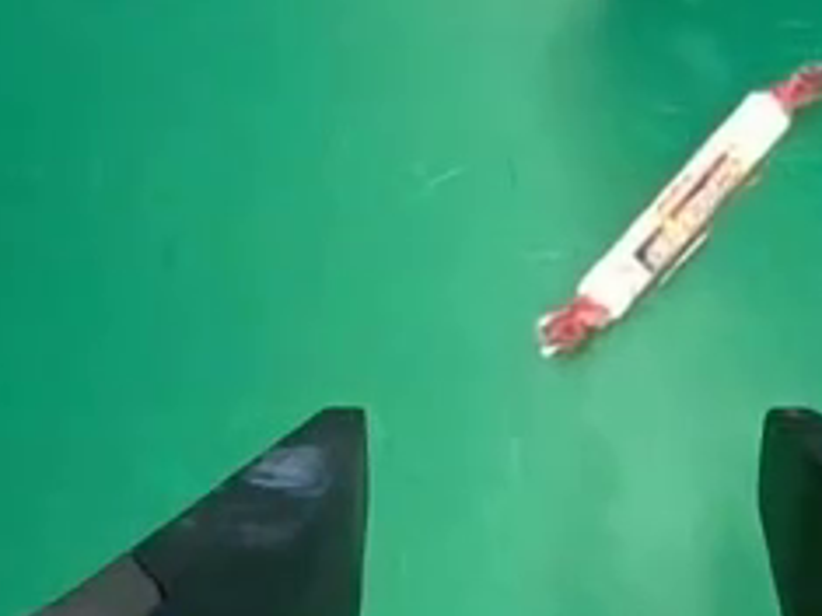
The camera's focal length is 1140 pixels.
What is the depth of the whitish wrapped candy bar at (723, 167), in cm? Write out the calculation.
Physical size ~ 9.4 cm
Endpoints: (554, 355), (817, 64)
Size in pixels = sqrt((817 - 554)**2 + (355 - 64)**2) = 392 px
Depth = focal length * physical size / size in pixels = 1140 * 9.4 / 392 = 27.3 cm
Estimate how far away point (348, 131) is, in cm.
30.9
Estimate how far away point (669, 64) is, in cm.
28.7
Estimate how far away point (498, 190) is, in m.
0.291
